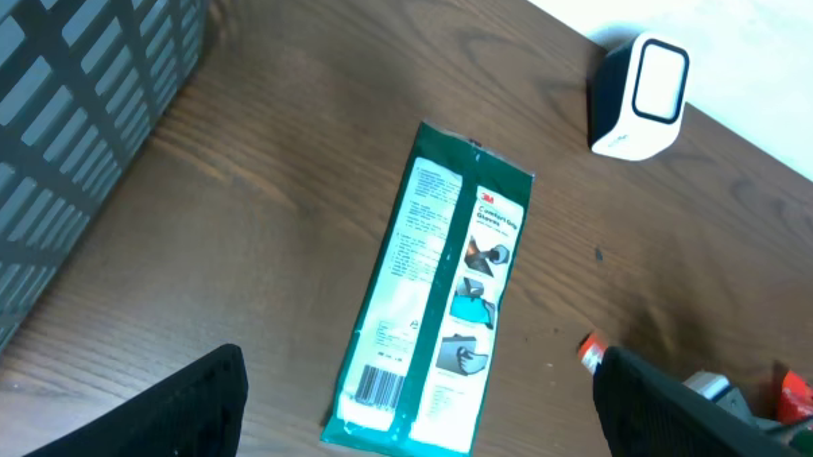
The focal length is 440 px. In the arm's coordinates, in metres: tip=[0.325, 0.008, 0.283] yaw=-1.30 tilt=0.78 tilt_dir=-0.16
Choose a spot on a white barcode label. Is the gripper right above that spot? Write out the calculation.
White barcode label: pixel (379, 388)
Spot straight below the gripper: (278, 332)
Error right in the image ≈ 0.084 m
Error up in the image ≈ -0.044 m
Image right, in the arm's axes = (cos(yaw), sin(yaw)) = (cos(-1.30), sin(-1.30)) = (0.267, -0.964)
Image up, in the arm's axes = (-sin(yaw), cos(yaw)) = (0.964, 0.267)
Move = error right · image right + error up · image up = 0.084 · (0.267, -0.964) + (-0.044) · (0.964, 0.267) = (-0.020, -0.093) m
Goal = tip + move = (0.325, 0.008) + (-0.020, -0.093) = (0.305, -0.085) m
Distance to move = √((-0.020)² + (-0.093)²) = 0.095 m
Lined up (within 0.02 m)? 0.095 ≥ 0.02, so no
